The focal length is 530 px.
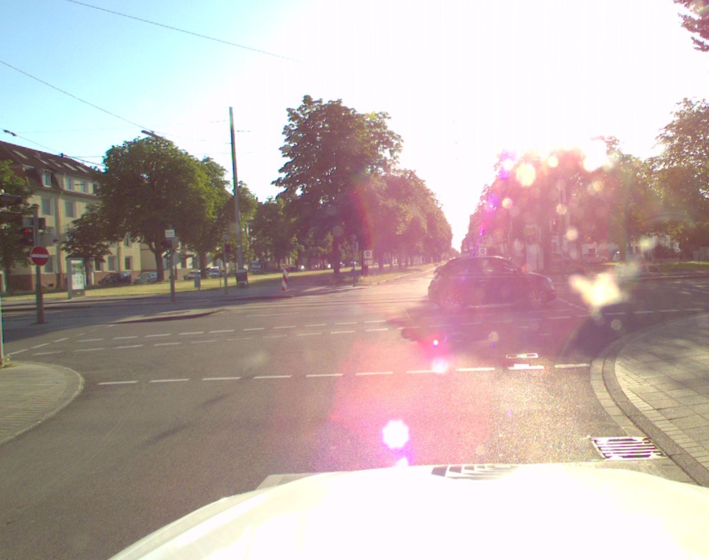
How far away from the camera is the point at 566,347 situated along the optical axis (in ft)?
27.2

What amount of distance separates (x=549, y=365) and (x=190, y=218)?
5972 centimetres

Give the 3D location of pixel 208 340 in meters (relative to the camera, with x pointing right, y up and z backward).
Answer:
(-2.91, -1.24, -12.21)

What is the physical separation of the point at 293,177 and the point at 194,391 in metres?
33.2

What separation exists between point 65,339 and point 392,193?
3484 cm

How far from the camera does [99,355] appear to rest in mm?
11260

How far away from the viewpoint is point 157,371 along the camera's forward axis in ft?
28.6

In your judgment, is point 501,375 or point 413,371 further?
point 413,371

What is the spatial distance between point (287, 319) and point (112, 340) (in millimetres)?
3880

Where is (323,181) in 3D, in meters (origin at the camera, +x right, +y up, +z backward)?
(-1.80, 6.82, -38.47)

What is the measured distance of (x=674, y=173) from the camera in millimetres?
31573

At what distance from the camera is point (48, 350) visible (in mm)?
12551

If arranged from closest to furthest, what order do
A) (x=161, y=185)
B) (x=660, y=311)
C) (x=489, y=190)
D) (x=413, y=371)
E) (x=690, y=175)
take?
(x=413, y=371), (x=660, y=311), (x=690, y=175), (x=489, y=190), (x=161, y=185)

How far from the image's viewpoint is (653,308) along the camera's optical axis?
12.1 m

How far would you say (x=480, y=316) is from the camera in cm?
1291

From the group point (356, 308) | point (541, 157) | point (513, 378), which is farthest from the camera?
point (541, 157)

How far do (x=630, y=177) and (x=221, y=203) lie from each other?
180 feet

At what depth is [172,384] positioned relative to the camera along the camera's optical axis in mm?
7686

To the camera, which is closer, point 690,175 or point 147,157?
point 690,175

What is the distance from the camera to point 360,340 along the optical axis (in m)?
10.6

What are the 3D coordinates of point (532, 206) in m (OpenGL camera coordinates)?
(12.61, 5.10, -35.83)

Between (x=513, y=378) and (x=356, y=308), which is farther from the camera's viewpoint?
(x=356, y=308)

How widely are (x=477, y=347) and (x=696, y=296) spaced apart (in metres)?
9.44
